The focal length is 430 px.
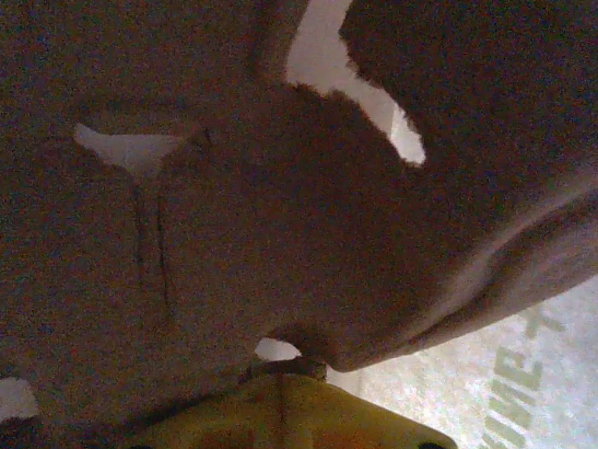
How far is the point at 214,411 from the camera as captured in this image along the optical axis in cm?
7.2

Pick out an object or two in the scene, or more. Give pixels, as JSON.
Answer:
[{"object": "brown pulp tray", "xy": [262, 225]}]

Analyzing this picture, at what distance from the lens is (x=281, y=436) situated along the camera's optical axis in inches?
2.54

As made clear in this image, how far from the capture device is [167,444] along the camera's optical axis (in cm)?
6.2

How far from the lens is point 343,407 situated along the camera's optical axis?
0.242 feet

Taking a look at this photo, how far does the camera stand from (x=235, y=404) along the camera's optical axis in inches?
2.94

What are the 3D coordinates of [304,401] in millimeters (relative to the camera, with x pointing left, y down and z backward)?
(-1, 32, -76)

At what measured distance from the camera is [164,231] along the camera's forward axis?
0.239 feet

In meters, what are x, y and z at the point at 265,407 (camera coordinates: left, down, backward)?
(0.006, 0.032, -0.074)

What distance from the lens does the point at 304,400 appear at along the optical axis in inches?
3.01

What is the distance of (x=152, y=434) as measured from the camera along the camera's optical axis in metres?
0.064
